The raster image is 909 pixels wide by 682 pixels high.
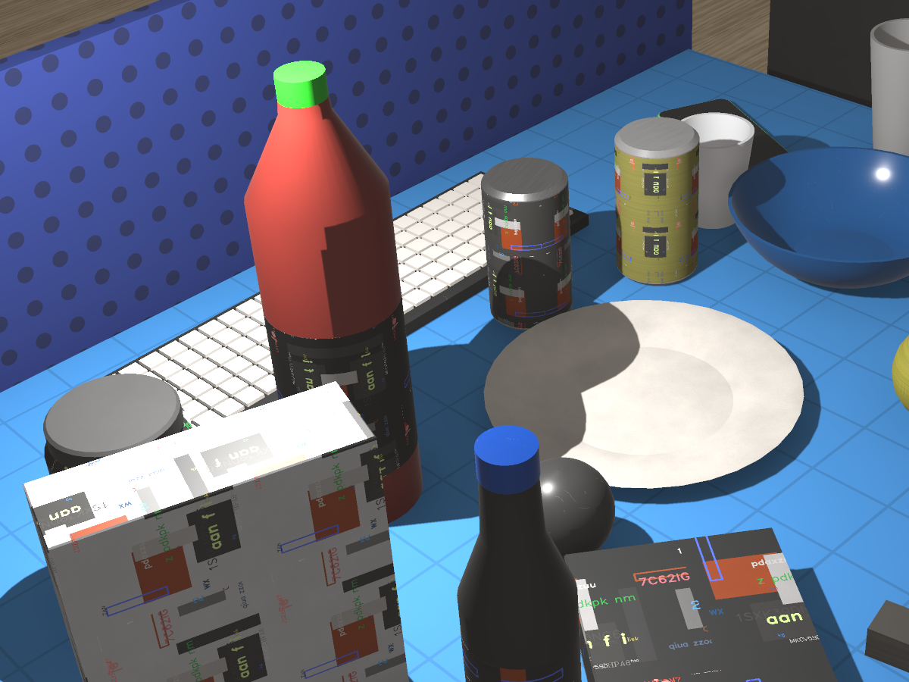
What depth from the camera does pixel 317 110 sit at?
87.6cm

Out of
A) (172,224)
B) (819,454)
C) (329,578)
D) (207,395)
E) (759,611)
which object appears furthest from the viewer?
(172,224)

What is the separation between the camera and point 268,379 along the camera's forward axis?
1137 millimetres

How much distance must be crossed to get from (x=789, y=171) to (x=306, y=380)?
1.753 ft

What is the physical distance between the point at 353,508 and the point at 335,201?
7.47 inches

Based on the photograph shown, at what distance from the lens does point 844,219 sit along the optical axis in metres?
1.284

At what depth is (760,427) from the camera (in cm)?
105.3

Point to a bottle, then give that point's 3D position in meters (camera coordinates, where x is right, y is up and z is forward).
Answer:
(516, 574), at (0.029, -0.111, 0.724)

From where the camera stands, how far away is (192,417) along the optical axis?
3.629 feet

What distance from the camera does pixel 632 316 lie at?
1.178 metres

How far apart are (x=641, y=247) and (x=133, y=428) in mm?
486

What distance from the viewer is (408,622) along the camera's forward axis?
94.0 centimetres

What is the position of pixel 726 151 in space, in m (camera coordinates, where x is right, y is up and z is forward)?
(0.223, 0.155, 1.250)

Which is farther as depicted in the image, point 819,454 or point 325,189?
point 819,454

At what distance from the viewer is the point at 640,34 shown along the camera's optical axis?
1.556 meters

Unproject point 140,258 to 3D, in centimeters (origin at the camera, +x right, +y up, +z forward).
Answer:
(-25.3, 6.7, 123.0)

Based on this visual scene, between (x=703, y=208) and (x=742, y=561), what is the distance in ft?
1.469

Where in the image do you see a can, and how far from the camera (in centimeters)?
[527, 241], 114.4 centimeters
